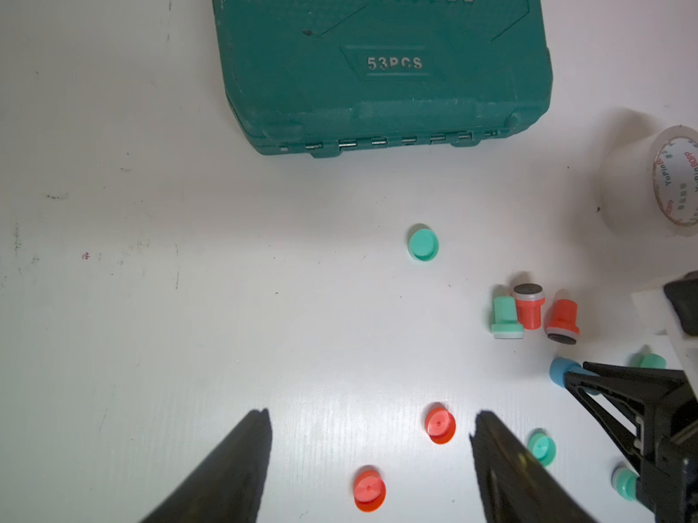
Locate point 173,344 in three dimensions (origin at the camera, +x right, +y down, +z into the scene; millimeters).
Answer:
(-126, 56, 223)

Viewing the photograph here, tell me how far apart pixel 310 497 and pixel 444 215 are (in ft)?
0.803

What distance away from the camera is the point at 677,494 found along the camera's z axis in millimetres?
163

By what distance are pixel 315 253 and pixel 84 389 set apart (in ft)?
0.583

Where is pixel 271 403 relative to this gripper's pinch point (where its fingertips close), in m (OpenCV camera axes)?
(-0.067, 0.052, 0.137)

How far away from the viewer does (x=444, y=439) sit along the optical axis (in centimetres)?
24.8

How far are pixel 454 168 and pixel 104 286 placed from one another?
287 millimetres

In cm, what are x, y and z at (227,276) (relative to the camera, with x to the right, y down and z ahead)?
(-9.0, 1.1, 23.0)

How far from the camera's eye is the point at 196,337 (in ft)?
0.739

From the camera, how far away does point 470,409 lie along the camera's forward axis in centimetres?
25.7

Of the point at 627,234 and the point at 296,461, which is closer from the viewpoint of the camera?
the point at 296,461

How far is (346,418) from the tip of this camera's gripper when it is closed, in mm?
161

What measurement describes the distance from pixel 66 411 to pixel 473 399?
0.307 meters

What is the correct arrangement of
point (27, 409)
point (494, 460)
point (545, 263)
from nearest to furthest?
point (494, 460), point (27, 409), point (545, 263)

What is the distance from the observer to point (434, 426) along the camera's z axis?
249 millimetres

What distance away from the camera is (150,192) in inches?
8.80

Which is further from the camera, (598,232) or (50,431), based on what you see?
(598,232)

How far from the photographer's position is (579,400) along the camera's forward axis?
0.254 metres

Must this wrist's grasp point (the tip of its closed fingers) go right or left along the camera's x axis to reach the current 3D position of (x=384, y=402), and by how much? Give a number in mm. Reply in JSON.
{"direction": "right", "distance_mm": 22}

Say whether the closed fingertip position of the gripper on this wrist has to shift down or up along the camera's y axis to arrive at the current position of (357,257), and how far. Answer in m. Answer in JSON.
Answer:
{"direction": "up", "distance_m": 0.054}

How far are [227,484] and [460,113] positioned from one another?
0.233 m

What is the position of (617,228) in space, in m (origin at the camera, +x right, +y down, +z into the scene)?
(0.280, -0.032, 0.281)

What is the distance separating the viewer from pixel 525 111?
0.710ft

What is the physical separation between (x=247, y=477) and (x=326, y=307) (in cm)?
15.9

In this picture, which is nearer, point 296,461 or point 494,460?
point 494,460

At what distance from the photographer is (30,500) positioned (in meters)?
0.208

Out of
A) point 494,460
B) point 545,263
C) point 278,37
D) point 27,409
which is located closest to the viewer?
point 494,460
